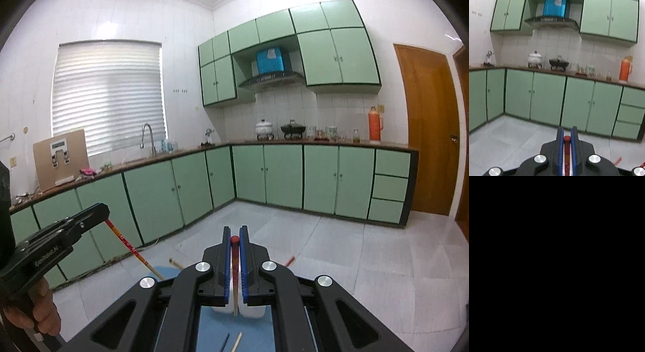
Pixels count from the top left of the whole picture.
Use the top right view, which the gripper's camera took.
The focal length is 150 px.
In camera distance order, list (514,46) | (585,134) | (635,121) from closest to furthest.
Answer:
1. (635,121)
2. (585,134)
3. (514,46)

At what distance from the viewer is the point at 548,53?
2480 mm

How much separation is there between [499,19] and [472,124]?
5.688ft

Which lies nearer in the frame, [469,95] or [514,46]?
[469,95]

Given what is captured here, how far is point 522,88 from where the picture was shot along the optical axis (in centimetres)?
210.2

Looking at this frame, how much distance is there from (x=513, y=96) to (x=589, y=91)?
112.7 cm

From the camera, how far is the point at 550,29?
2426mm

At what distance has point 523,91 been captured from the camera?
2.102 metres

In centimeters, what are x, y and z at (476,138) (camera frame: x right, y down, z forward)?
(-95.7, 57.6, 145.5)

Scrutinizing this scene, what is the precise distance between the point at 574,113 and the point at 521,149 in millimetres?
858

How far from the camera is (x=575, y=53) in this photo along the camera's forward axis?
236.2cm

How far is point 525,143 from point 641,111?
1.526 m

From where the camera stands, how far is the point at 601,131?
73.42 inches

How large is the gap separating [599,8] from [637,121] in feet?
5.370

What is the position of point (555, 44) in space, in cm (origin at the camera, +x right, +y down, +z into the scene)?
(-3.0, -74.6, 243.3)

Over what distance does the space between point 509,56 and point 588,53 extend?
1495mm

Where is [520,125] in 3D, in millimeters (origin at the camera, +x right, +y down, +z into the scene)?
(-531, 533, 1981)

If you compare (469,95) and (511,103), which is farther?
(511,103)

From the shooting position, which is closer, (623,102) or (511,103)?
(623,102)

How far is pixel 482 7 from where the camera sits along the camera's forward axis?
6.265 feet

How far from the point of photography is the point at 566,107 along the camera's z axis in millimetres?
1955

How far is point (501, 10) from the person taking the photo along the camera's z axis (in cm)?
214.1

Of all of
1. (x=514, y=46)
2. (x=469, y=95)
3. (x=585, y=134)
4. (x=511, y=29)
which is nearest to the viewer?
(x=469, y=95)
